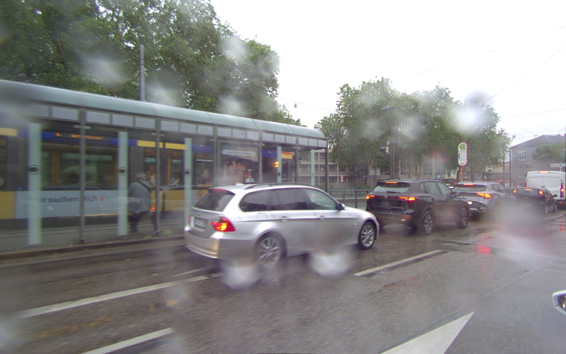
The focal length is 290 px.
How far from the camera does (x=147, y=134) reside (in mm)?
7560

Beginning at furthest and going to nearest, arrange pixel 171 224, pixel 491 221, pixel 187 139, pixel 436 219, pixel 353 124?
1. pixel 353 124
2. pixel 491 221
3. pixel 436 219
4. pixel 171 224
5. pixel 187 139

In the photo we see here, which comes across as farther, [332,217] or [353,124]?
[353,124]

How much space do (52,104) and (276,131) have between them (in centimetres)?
520

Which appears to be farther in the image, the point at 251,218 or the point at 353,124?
the point at 353,124

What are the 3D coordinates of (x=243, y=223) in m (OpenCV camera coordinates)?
(-0.66, 0.68, 4.65)

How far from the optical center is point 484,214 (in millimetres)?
12100

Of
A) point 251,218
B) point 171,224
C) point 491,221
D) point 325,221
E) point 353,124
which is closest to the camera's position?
point 251,218

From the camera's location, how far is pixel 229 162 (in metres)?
7.62

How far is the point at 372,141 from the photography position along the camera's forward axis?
50.1m

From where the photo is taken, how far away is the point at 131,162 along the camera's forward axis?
8.69 m

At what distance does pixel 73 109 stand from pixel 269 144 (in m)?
6.01

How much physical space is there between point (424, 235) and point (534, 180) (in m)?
17.8

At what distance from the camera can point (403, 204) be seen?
27.7 feet

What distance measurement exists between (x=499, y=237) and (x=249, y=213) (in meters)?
7.27

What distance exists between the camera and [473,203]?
1220 cm

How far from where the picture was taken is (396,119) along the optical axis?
175 ft

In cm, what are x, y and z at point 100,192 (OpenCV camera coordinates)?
(-520, 35, 819)

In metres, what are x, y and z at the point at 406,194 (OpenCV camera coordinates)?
(3.43, 0.41, 8.21)

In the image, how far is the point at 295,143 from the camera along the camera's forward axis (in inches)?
354

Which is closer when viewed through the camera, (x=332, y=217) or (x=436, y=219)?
(x=332, y=217)

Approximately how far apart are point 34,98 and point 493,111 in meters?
76.4

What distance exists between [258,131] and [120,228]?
4133mm
